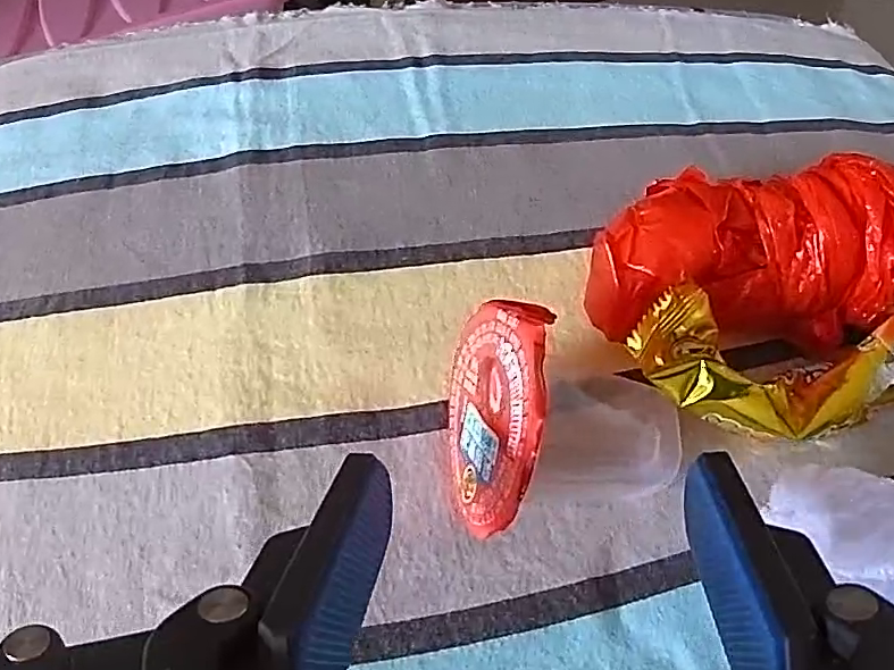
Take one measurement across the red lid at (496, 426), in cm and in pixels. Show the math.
Real size ~ 4.7 cm
Edges: (490, 537), (505, 299)
Size in pixels = sqrt((505 - 490)**2 + (537 - 299)**2) = 238 px
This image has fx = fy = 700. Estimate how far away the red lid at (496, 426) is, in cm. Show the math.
Distance from the camera = focal length * real size / size in pixels = 700 * 4.7 / 238 = 13.8 cm
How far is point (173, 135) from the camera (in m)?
0.215
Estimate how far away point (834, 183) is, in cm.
17.9
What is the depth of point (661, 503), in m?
0.158
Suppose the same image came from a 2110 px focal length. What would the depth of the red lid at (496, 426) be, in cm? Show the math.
Distance from the camera = focal length * real size / size in pixels = 2110 * 4.7 / 238 = 41.7 cm
